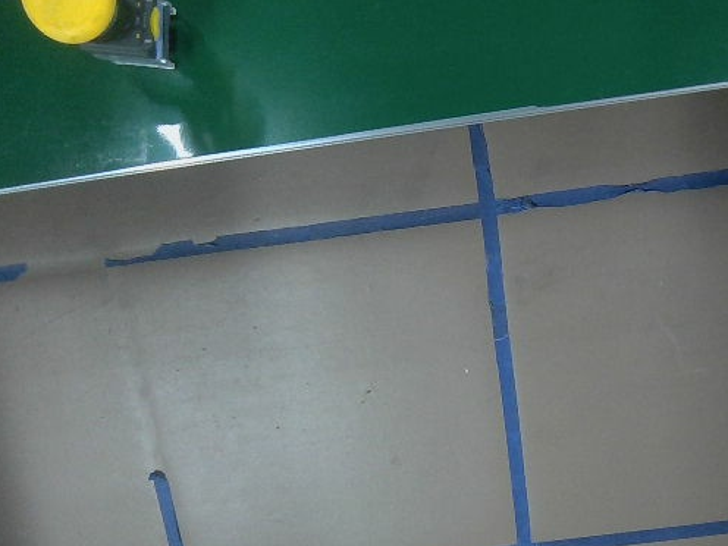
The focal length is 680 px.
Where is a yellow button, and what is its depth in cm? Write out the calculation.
Pixel: (65, 16)
Opposite edges: (30, 19), (113, 19)
Apparent size = 113 − 30 = 83 px
Physical size ≈ 3.5 cm
Distance = focal length × physical size ÷ apparent size = 680 × 3.5 ÷ 83 = 28.7 cm
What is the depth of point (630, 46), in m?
0.341
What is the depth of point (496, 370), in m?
0.451
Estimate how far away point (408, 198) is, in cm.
42.5
